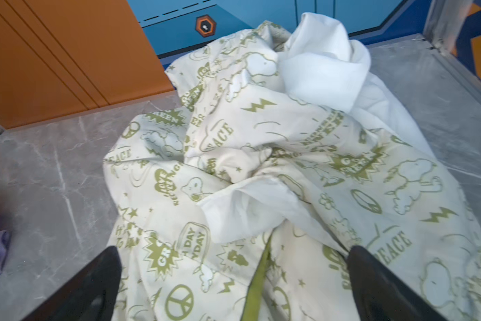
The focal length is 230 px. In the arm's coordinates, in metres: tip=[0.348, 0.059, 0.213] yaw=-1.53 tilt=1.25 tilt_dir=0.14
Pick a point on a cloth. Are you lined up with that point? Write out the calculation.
Cloth: pixel (194, 164)
Where the gripper would land, going straight down: (284, 316)
Error right in the image ≈ -0.076 m
Error up in the image ≈ 0.129 m
Image right, in the arm's axes = (cos(yaw), sin(yaw)) = (cos(-1.53), sin(-1.53)) = (0.041, -0.999)
Image up, in the arm's axes = (-sin(yaw), cos(yaw)) = (0.999, 0.041)
Move = error right × image right + error up × image up = -0.076 × (0.041, -0.999) + 0.129 × (0.999, 0.041) = (0.126, 0.081) m
New position = tip + move = (0.348, 0.059) + (0.126, 0.081) = (0.474, 0.140) m
Length of the move = √(0.126² + 0.081²) = 0.150 m
Lined up (within 0.02 m)? 0.150 ≥ 0.02, so no
